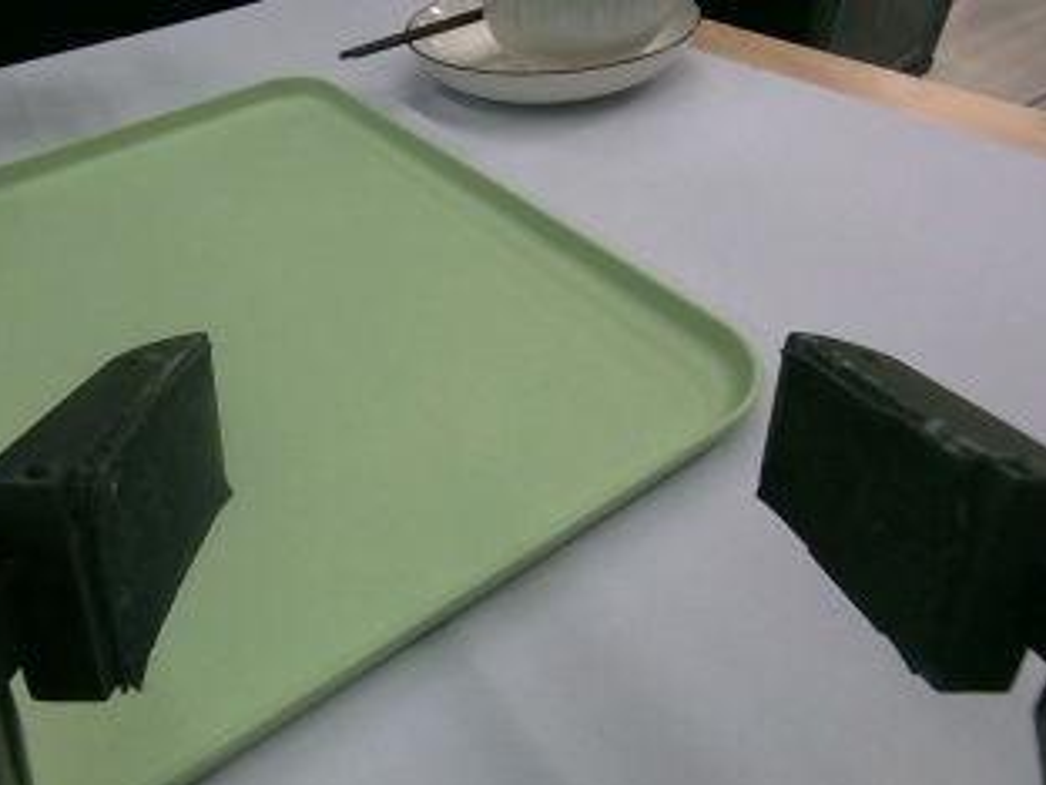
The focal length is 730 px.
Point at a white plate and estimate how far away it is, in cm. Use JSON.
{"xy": [578, 85], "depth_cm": 39.8}
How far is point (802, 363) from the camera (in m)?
0.093
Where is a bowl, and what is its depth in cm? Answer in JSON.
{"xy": [561, 35], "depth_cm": 41.1}
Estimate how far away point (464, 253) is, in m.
0.321
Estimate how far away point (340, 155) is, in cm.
39.8
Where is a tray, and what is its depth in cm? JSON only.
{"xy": [474, 380], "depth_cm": 26.2}
